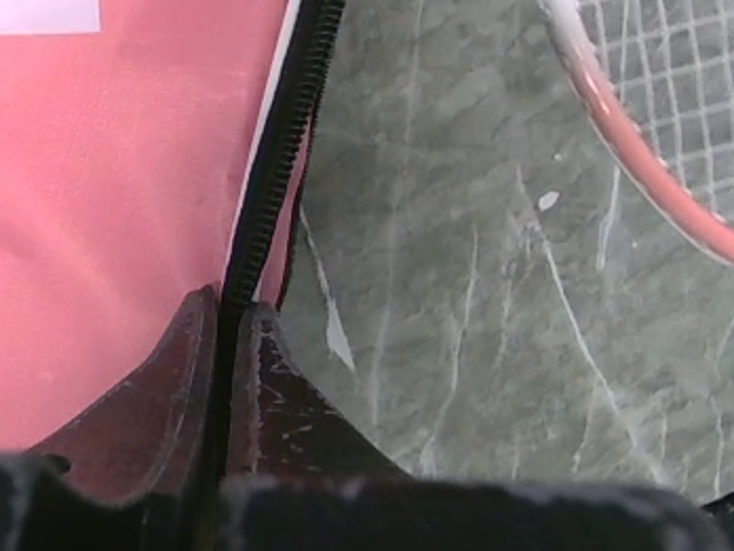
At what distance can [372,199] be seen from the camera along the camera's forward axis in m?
0.277

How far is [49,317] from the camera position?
0.553 ft

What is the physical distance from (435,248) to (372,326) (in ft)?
0.112

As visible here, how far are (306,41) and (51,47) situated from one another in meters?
0.056

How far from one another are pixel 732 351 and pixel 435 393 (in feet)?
0.390

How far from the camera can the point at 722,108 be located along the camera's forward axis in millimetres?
310

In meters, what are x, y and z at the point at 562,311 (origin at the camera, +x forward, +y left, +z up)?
(0.304, -0.068, -0.012)

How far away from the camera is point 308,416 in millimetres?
92

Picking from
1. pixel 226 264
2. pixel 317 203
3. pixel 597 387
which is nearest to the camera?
pixel 226 264

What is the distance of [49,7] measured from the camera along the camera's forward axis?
16.4cm

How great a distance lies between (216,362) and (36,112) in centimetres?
8.6

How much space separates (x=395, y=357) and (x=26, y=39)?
0.547 ft

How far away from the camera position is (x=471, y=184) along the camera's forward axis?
28.6 centimetres

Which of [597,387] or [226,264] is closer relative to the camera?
[226,264]

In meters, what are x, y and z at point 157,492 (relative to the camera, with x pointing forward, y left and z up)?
(0.066, 0.017, -0.017)

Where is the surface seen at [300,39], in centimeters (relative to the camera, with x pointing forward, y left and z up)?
(15.2, 1.2, 4.4)

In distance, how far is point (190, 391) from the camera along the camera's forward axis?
0.098 metres

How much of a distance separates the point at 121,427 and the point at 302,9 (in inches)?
3.78

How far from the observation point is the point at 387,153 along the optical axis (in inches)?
10.84

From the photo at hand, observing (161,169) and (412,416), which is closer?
(161,169)

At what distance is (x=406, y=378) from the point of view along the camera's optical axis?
0.291 metres

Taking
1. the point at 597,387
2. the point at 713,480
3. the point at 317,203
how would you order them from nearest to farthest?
1. the point at 317,203
2. the point at 597,387
3. the point at 713,480

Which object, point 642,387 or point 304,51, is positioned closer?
point 304,51
